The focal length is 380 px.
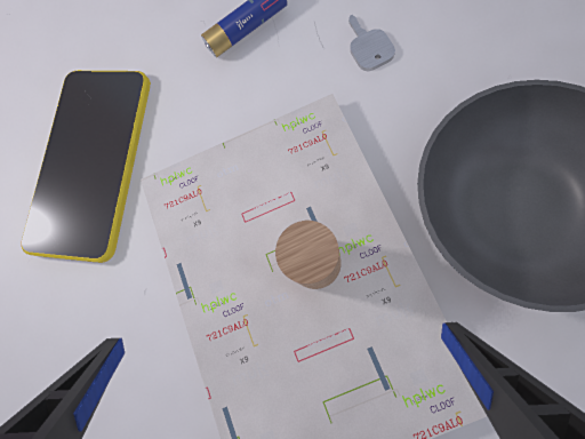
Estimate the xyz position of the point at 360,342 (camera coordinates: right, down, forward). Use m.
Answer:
(0.038, 0.069, 0.215)

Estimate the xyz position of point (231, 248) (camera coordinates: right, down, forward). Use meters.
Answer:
(-0.038, 0.018, 0.239)

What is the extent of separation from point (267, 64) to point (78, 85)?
0.144 m

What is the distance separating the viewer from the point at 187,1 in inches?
11.88

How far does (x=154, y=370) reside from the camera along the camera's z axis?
0.785 feet

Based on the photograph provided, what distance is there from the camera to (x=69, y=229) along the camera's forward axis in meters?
0.262

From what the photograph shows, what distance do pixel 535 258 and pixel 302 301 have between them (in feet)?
0.442

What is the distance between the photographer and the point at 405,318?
215 mm

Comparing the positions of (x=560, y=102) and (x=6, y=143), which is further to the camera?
(x=6, y=143)

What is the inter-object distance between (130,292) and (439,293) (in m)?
0.195

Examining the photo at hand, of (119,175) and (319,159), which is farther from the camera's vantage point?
(119,175)

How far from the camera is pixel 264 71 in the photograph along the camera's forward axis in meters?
0.277

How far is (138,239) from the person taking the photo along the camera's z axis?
0.261 metres

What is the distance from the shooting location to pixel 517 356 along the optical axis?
21.2 cm

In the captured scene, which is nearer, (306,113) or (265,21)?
(306,113)

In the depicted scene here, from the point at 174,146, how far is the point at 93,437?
19.3cm

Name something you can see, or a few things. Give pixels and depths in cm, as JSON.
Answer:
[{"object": "book", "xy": [289, 332], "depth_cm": 22.2}, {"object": "key", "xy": [370, 47], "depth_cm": 26.5}, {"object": "phone", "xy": [87, 166], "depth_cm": 27.1}, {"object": "battery", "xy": [240, 24], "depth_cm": 27.1}, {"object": "cylinder", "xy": [309, 254], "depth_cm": 18.5}, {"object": "bowl", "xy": [512, 192], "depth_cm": 22.9}]

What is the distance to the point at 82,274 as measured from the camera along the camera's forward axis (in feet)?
0.858
